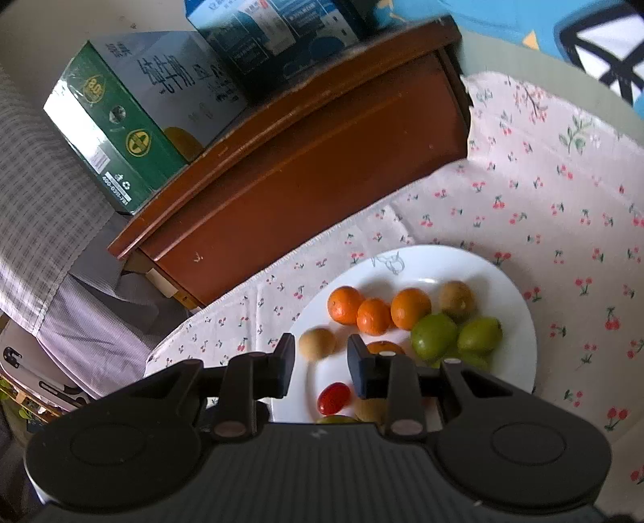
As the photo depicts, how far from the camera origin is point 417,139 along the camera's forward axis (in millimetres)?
296

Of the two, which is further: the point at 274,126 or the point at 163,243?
the point at 163,243

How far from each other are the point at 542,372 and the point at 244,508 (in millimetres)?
184

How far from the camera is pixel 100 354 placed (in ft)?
1.642

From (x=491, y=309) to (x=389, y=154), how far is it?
203 millimetres

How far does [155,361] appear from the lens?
401mm

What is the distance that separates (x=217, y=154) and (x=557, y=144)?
305 mm

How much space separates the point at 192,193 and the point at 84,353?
19.37 inches

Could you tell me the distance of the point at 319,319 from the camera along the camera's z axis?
265 mm

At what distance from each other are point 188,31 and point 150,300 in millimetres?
526

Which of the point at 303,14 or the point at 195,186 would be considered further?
the point at 303,14

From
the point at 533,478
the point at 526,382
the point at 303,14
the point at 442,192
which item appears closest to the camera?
the point at 533,478

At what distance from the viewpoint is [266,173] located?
303 mm

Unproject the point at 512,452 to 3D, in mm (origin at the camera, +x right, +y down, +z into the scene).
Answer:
(39, 36, 42)

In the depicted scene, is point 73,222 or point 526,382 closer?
point 526,382

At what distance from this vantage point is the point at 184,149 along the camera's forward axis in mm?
272

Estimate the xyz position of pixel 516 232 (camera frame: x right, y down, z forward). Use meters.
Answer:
(0.168, -0.032, 0.213)

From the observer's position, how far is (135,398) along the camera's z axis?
0.060 m

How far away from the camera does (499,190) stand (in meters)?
0.250

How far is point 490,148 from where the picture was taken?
0.859 ft

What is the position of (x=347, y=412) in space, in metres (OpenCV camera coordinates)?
(0.020, 0.097, 0.190)

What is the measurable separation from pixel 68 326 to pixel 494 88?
0.772 meters

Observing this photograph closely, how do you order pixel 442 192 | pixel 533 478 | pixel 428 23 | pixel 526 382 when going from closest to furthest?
pixel 533 478, pixel 526 382, pixel 428 23, pixel 442 192
